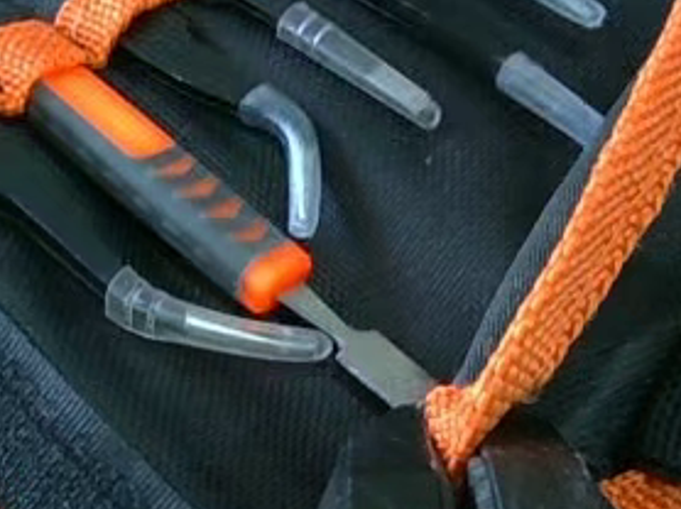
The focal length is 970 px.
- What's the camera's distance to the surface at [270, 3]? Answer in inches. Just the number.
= 5.5
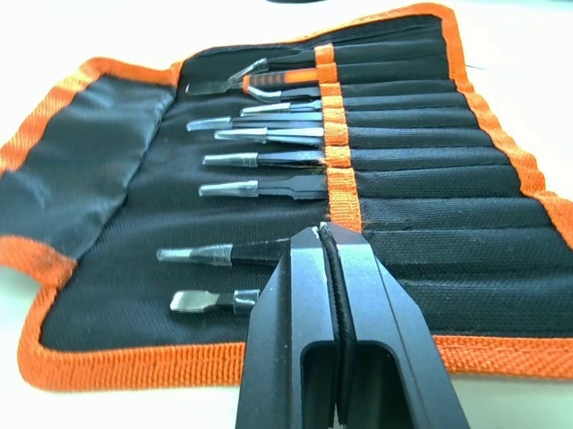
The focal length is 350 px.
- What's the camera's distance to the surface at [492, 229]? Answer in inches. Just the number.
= 4.5
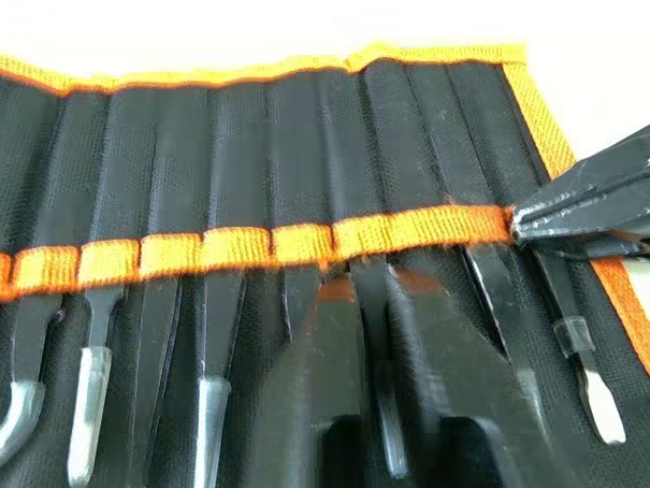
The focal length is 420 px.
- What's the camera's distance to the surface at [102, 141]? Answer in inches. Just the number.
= 4.5
